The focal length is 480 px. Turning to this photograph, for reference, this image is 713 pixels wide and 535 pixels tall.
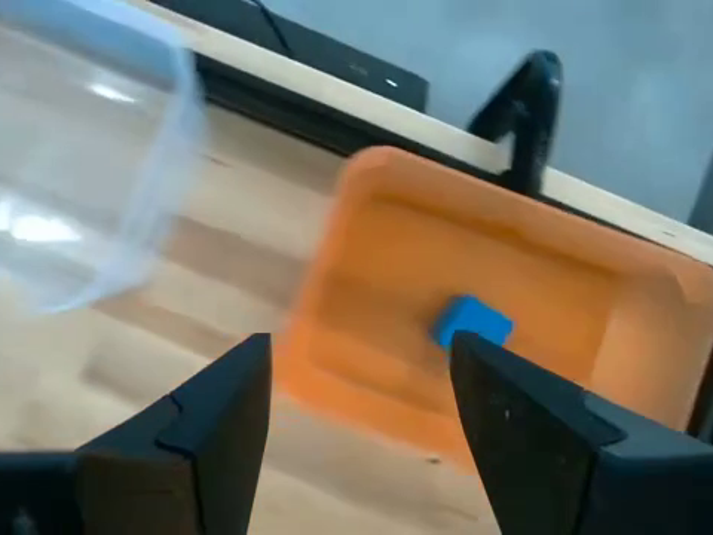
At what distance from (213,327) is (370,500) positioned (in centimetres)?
13.7

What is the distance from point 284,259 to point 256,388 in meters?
0.205

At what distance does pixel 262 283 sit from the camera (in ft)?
0.942

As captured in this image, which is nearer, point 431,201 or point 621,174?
point 431,201

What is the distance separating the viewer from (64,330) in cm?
27.6

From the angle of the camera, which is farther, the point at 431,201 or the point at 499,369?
the point at 431,201

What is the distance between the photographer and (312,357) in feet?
0.941

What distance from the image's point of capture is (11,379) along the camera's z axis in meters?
0.271

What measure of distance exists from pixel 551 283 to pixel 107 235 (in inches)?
10.58

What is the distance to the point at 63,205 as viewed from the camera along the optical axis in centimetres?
28.1

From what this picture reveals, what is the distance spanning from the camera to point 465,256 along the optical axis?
295mm

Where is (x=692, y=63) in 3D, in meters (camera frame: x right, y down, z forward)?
(0.789, -0.481, 1.192)

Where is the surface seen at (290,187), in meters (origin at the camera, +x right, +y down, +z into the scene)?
(-0.040, -0.048, 0.292)

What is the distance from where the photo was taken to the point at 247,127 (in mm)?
292

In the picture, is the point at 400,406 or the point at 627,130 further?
the point at 627,130

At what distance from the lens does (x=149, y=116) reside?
0.288 m

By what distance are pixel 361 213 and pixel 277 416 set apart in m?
0.131
